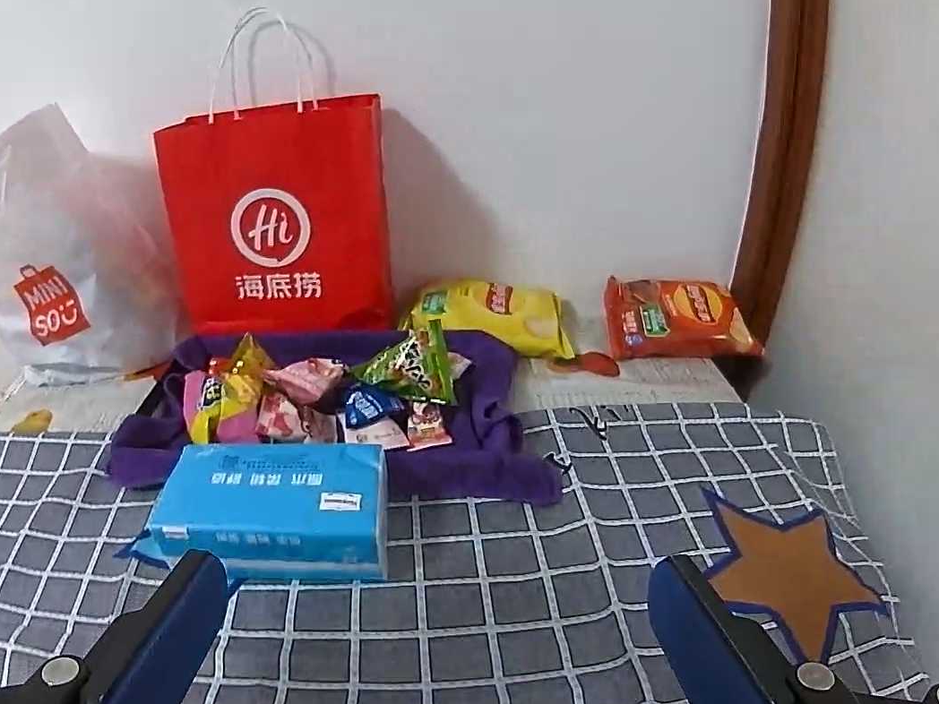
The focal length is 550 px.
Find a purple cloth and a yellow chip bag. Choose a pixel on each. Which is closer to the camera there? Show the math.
Purple cloth: at (484, 465), depth ~ 41.3 cm
Yellow chip bag: at (524, 319), depth ~ 60.0 cm
Comparison: 41.3 < 60.0
Answer: purple cloth
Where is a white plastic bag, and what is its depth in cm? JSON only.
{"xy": [66, 258], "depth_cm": 47.0}
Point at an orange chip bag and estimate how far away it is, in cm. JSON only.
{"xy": [653, 319], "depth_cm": 60.4}
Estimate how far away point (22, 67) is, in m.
0.44
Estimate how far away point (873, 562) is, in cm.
34.9
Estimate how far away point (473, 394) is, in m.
0.50
